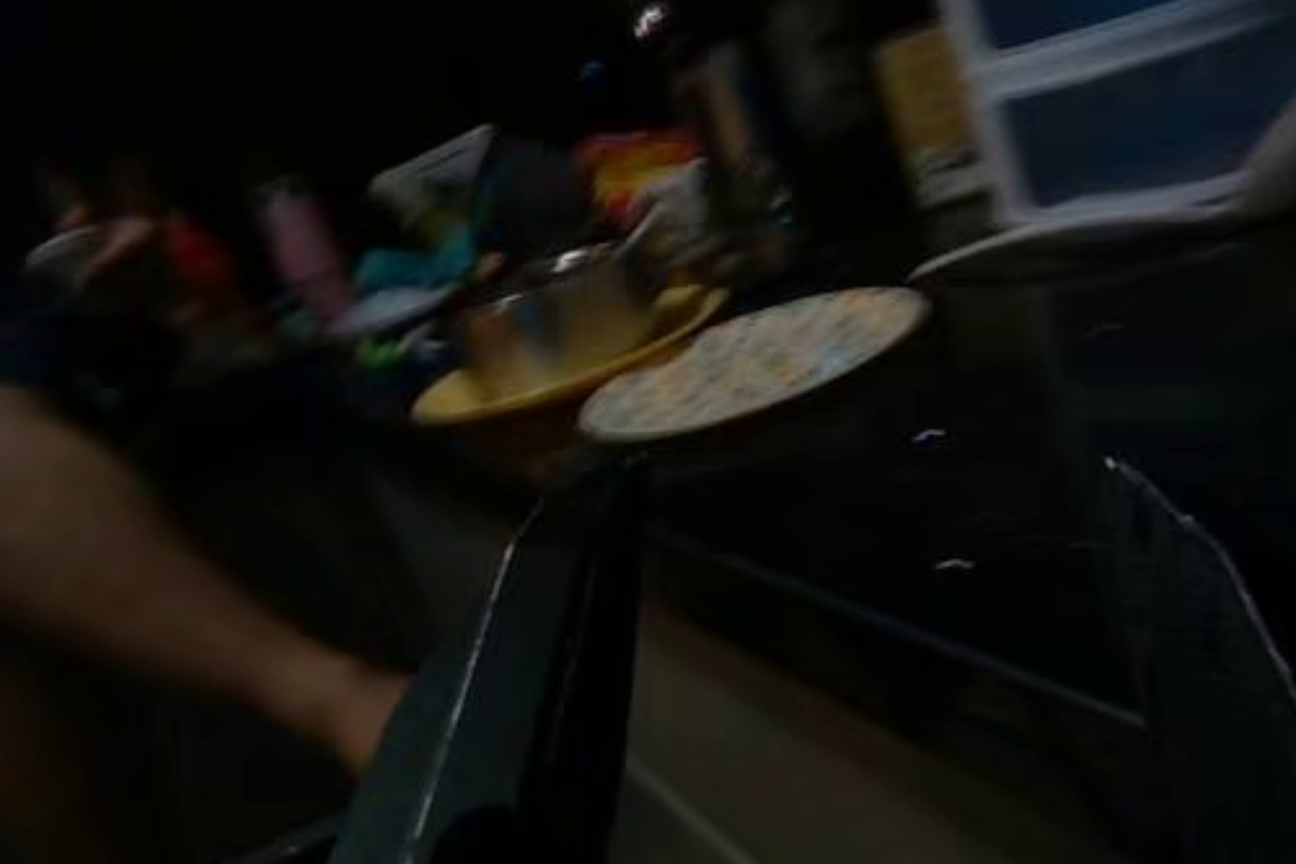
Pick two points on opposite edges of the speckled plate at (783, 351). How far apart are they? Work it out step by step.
True size ≈ 18.6 cm
Endpoints: (581, 431), (923, 297)
Apparent size = sqrt((923 - 581)^2 + (431 - 297)^2) = 367 px
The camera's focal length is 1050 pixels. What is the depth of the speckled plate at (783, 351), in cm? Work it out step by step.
Distance = focal length * true size / apparent size = 1050 * 18.6 / 367 = 53.2 cm
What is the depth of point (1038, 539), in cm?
26.7
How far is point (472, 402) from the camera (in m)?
0.65
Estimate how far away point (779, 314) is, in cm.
57.7
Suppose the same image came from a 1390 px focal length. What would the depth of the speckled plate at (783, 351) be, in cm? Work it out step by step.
Distance = focal length * true size / apparent size = 1390 * 18.6 / 367 = 70.4 cm
